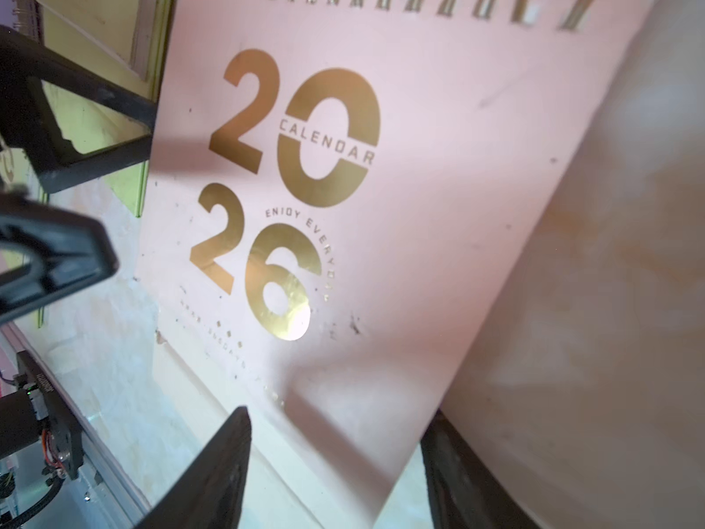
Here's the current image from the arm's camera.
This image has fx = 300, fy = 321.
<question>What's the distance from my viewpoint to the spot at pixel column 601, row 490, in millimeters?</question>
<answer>approx. 82 millimeters</answer>
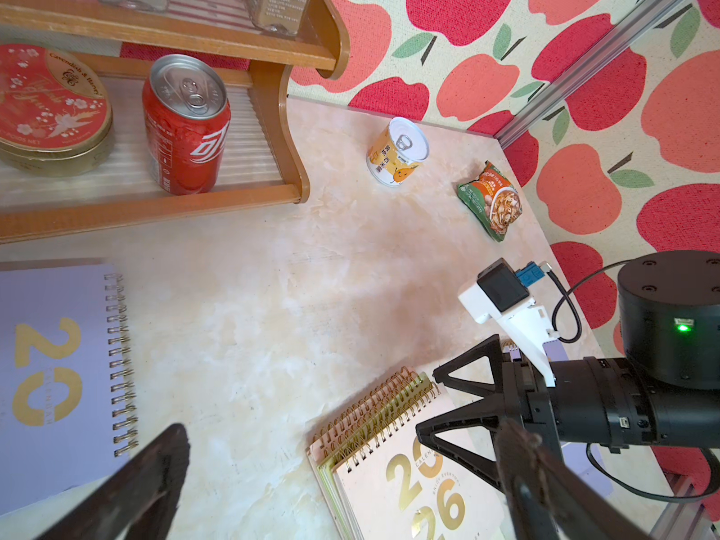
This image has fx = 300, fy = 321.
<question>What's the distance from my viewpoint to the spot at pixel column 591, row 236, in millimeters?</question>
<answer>approx. 680 millimeters</answer>
